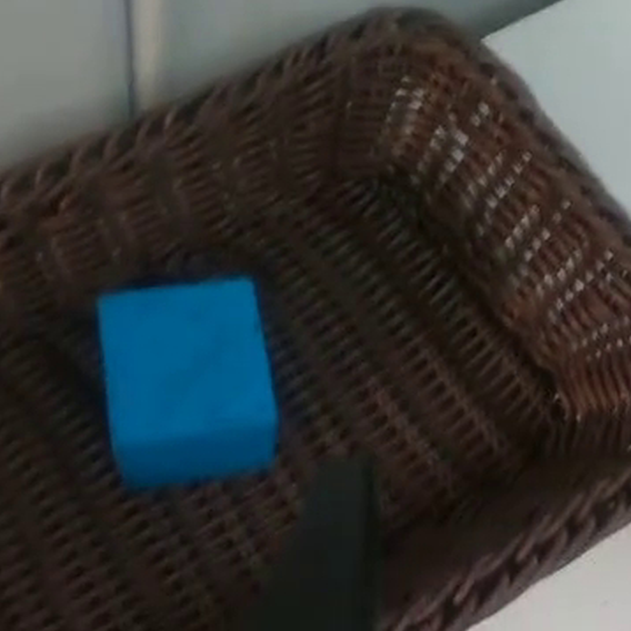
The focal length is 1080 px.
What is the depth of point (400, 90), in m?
0.402
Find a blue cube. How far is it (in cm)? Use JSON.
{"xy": [187, 374], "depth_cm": 32.5}
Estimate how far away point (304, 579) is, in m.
0.090
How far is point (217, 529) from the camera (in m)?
0.364
